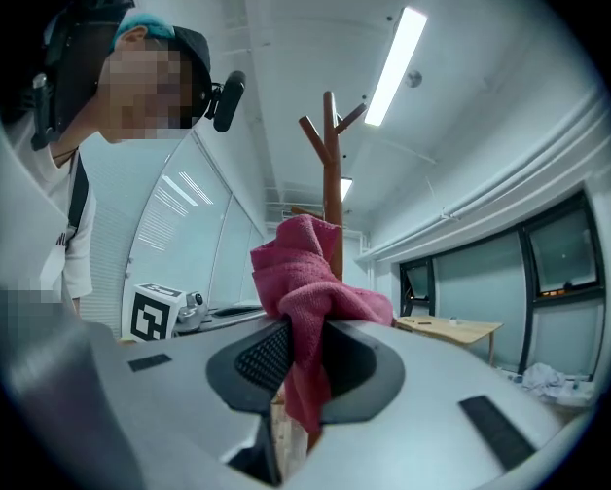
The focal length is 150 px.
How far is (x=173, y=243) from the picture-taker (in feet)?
4.005

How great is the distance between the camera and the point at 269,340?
71 millimetres

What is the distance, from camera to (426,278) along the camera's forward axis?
2449 mm

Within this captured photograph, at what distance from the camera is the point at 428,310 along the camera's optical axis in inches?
84.72

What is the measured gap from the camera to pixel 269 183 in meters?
3.123

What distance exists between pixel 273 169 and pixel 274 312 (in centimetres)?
306.0

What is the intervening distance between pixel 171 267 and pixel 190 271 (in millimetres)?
285

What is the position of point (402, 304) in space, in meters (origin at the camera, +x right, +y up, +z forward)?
(2.241, -1.384, 2.914)

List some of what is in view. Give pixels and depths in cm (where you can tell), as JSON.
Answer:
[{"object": "pole", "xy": [332, 180]}, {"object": "cloth", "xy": [307, 278], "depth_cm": 10.6}]

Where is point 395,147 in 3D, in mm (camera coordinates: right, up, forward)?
(1371, 1494, 1798)

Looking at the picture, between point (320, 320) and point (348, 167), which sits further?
point (348, 167)

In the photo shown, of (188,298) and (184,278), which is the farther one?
(184,278)

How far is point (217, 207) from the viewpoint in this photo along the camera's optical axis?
1.869 m

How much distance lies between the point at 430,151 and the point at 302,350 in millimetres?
2912

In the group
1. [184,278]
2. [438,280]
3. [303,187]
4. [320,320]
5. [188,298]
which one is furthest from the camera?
[303,187]

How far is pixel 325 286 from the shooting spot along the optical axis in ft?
0.316

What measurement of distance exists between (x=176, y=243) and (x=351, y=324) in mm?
1811

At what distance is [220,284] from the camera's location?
211.3 centimetres
